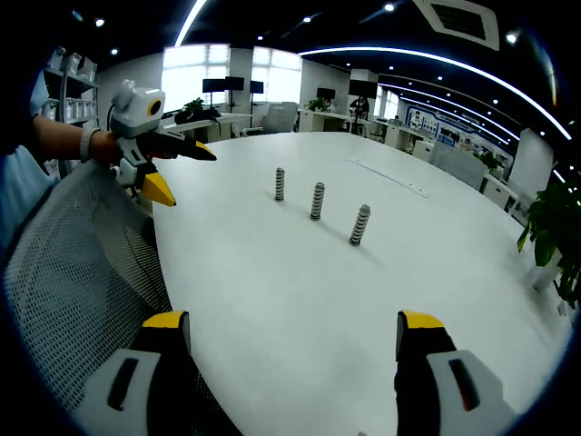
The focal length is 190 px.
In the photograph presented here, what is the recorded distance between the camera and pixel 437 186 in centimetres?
52.2

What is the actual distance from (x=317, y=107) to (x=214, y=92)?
8.049ft

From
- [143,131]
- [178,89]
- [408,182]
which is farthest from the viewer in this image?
[178,89]

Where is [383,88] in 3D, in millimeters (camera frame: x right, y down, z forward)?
(3418, -5177, 5326)

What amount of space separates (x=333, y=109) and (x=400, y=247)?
5617 millimetres

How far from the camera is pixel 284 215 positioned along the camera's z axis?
303mm

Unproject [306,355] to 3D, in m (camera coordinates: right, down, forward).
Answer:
(0.011, 0.113, 0.135)

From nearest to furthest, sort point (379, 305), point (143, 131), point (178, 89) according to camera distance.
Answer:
point (379, 305)
point (143, 131)
point (178, 89)

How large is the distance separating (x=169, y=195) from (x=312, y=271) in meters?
0.185

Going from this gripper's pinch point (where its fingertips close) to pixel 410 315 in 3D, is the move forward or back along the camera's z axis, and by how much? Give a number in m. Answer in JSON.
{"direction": "back", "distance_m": 0.038}

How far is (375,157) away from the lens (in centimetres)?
68.0

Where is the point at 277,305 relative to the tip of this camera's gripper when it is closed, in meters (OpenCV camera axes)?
(-0.021, 0.019, 0.050)

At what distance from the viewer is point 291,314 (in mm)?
169

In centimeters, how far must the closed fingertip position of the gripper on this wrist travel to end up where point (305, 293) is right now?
6.6

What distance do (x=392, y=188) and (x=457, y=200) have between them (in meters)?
0.289

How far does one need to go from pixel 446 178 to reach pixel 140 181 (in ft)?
3.328

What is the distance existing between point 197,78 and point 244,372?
500.8 centimetres

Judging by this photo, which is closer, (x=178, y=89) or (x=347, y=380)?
(x=347, y=380)

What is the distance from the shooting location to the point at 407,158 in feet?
2.609

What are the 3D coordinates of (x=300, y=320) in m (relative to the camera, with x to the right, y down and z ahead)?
(0.006, 0.091, 0.164)

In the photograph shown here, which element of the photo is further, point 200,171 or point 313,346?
point 200,171

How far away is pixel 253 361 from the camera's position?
4.99 inches

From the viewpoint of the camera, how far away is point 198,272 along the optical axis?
0.647 ft

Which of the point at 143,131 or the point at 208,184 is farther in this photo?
the point at 208,184

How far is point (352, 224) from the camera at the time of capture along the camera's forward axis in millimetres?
296

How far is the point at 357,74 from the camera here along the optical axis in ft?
14.910

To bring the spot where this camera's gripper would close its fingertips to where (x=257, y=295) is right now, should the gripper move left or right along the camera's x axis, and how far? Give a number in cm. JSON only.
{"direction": "left", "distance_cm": 4.2}
